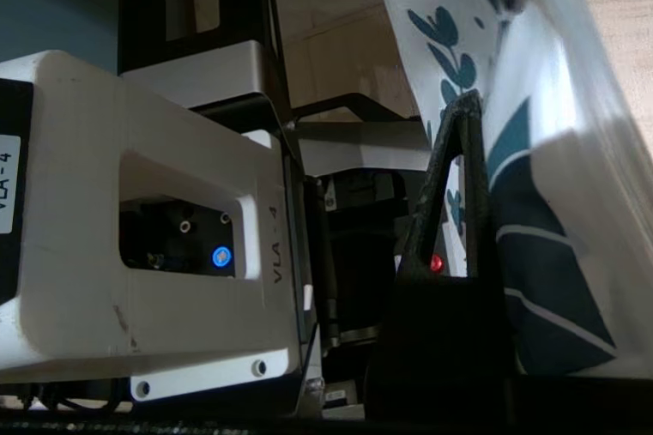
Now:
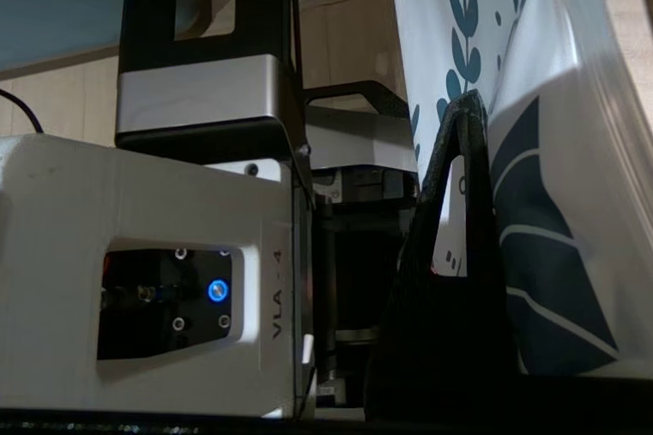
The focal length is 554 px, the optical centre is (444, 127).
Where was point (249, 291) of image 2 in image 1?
[248, 236]
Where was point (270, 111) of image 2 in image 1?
[258, 88]
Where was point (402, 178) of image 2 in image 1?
[391, 180]
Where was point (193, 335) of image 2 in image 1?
hidden
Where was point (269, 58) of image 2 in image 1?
[252, 43]
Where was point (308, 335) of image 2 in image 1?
[307, 286]
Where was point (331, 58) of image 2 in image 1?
[317, 84]
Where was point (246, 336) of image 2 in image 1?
[250, 275]
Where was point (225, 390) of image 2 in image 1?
[233, 312]
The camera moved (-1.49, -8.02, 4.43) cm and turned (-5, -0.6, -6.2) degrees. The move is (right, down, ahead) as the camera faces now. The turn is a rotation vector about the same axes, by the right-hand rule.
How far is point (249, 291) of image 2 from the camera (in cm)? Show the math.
Same point in image 1: (248, 236)
Lens distortion: small
Corrected for the turn = (248, 236) rotated by (5, 0.6, 6.2) degrees = (249, 165)
Shift in y = 165 - 291 = -126 px
Pixels from centre = 165 - 127 = 38 px
Depth = (focal length × move down - pixels from centre × move ahead) / shift = (554 × (-8.02) - 38 × 4.43) / (-126) = (-4443.08 - 168.34) / (-126) = -4611.42 / (-126) = 36.6 cm
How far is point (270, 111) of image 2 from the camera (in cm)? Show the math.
Same point in image 1: (258, 88)
Lens distortion: small
Corrected for the turn = (258, 88) rotated by (5, 0.6, 6.2) degrees = (270, 19)
Shift in y = 19 - 111 = -92 px
Pixels from centre = 19 - 127 = -108 px
Depth = (focal length × move down - pixels from centre × move ahead) / shift = (554 × (-8.02) - (-108) × 4.43) / (-92) = (-4443.08 - (-478.44)) / (-92) = -3964.64 / (-92) = 43.1 cm
